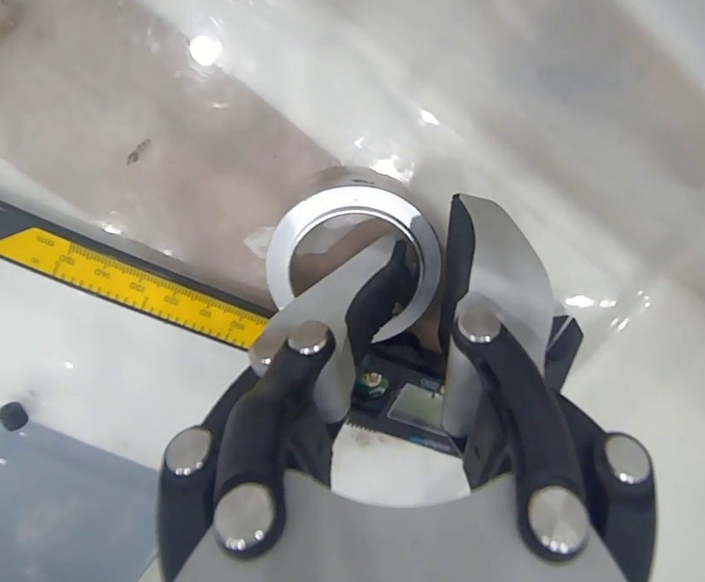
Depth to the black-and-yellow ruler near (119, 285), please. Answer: 12.4cm.
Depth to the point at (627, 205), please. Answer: 11.9cm.
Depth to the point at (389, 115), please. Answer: 10.8cm.
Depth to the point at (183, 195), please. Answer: 11.9cm.
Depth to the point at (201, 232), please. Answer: 12.4cm.
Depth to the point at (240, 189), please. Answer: 11.8cm.
